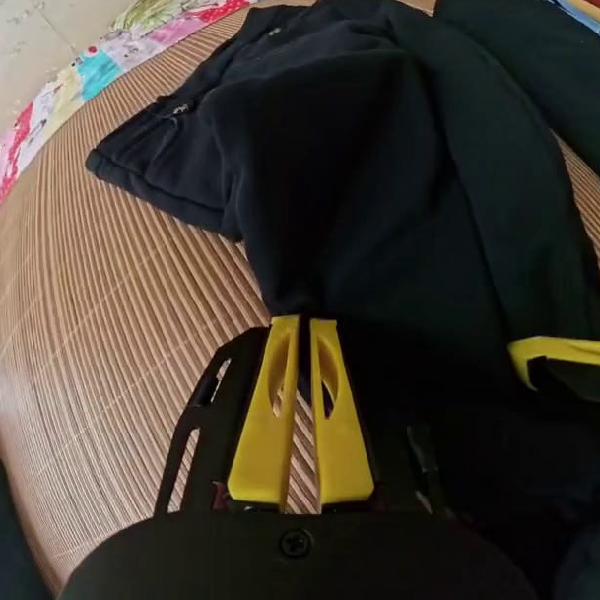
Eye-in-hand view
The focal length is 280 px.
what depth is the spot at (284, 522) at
4.5 centimetres.
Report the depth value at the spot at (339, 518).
4.5 centimetres.
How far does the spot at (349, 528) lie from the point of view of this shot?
4.3 centimetres.
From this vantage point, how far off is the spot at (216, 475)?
6.0 centimetres.
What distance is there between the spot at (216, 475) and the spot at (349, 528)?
3.6 centimetres.
